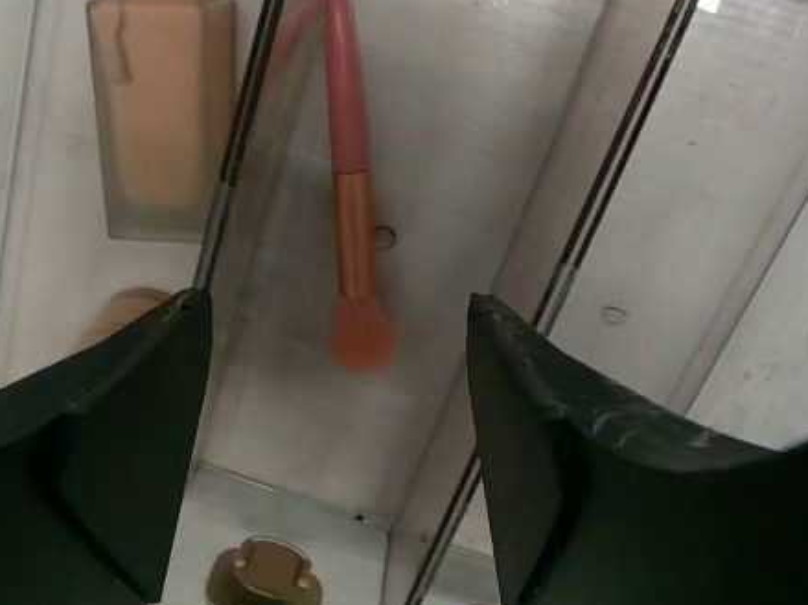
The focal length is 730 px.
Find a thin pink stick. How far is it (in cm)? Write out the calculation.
Location: (350, 210)
Edges: (357, 48), (362, 372)
Size in pixels = sqrt((362 - 357)^2 + (372 - 48)^2) = 324 px
Real size ≈ 10.2 cm
Distance = focal length * real size / size in pixels = 730 * 10.2 / 324 = 23.0 cm
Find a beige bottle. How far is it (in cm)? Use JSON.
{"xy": [162, 91], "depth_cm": 18.7}
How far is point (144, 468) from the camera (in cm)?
10.6
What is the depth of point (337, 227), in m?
0.218
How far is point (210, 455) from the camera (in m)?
0.265
